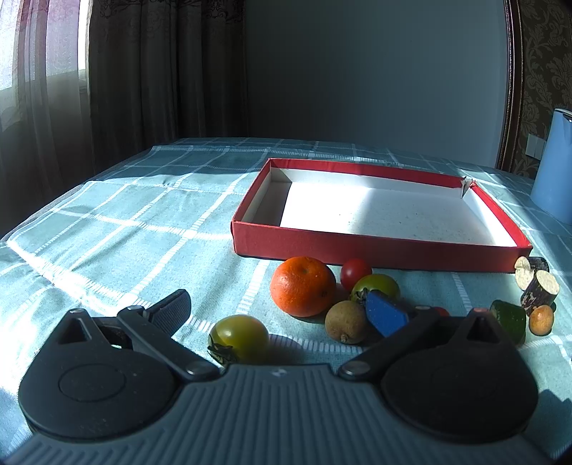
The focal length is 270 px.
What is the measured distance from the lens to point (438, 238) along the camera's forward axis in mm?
262

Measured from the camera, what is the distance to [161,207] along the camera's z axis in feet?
1.05

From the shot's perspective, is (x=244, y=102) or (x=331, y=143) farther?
(x=244, y=102)

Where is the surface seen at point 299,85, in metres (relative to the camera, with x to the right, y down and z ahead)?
(0.096, -0.675, 1.146)

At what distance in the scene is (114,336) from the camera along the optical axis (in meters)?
0.08

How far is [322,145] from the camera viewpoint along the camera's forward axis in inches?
24.03

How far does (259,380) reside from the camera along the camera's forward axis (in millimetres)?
56

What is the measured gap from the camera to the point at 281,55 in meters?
1.10

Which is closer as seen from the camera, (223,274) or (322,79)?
(223,274)

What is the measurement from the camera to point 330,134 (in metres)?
1.20

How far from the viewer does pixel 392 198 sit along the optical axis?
1.133ft

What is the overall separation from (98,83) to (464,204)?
1.00 metres

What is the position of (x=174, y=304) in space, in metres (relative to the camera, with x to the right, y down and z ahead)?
(-0.049, 0.037, 0.115)

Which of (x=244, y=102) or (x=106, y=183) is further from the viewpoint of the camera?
(x=244, y=102)

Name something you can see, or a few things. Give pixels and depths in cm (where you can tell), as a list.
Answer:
- red cherry tomato [355,274]: 19.0 cm
- brown kiwi-like fruit [345,322]: 14.8 cm
- checked teal tablecloth [143,229]: 27.2 cm
- green-yellow tomato [379,286]
- red tray [375,250]: 20.9 cm

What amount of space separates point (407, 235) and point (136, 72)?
3.071ft

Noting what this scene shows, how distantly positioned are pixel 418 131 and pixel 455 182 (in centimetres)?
82.4

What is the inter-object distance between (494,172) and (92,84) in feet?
3.92
